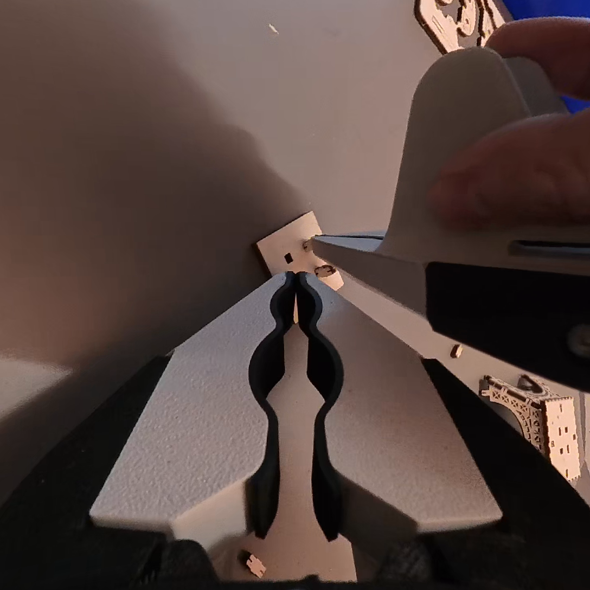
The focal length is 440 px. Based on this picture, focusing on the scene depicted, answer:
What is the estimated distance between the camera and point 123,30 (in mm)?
130

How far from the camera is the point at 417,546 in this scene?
0.192 feet

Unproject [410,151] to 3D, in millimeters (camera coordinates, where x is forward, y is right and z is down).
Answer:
(107, 28, -34)

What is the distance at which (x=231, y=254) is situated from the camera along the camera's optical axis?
145 millimetres

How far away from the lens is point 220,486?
0.217 feet

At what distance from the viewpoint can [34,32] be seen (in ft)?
0.372

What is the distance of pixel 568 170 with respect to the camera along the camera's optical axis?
0.072 meters

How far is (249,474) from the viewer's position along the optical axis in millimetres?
68

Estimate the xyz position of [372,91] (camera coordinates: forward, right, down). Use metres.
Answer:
(0.211, 0.037, -0.095)

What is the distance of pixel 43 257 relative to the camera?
0.107m

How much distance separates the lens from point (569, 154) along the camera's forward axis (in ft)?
0.237
